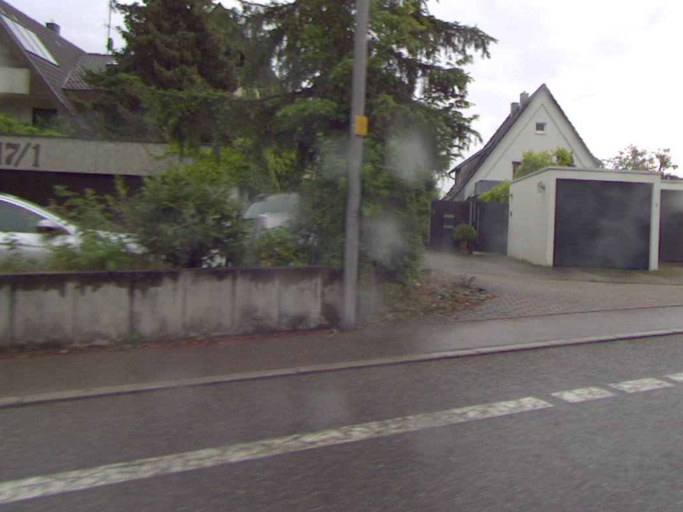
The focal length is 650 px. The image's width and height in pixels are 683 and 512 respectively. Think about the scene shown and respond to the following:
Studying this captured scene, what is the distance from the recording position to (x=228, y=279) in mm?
6814

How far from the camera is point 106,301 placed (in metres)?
6.32

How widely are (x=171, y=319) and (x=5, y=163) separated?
11.2 m

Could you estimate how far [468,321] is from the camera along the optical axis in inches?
302

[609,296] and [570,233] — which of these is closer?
[609,296]

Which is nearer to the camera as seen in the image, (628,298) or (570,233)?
(628,298)

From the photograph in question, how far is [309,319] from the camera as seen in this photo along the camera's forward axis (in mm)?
7245

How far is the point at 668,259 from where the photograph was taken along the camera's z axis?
18091 millimetres

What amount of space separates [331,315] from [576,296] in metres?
4.17

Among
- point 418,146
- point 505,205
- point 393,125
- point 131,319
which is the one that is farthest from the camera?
point 505,205

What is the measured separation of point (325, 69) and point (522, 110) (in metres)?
27.7

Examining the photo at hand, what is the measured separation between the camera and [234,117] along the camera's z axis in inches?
375

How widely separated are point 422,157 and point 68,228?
15.9 ft

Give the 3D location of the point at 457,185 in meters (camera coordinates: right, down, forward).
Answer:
(6.39, -3.72, 34.77)

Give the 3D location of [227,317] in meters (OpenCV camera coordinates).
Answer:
(-1.16, 0.60, 6.85)

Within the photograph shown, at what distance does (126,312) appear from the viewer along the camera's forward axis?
254 inches

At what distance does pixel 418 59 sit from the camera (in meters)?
10.5

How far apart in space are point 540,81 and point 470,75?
25993 millimetres

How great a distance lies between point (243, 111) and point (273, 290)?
11.5 feet

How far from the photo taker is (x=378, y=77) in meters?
9.68

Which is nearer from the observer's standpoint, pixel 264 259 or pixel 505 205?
pixel 264 259

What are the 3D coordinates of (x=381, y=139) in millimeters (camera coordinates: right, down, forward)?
(559, -1526, 8740)

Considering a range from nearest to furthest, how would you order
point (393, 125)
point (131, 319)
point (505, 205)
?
point (131, 319), point (393, 125), point (505, 205)
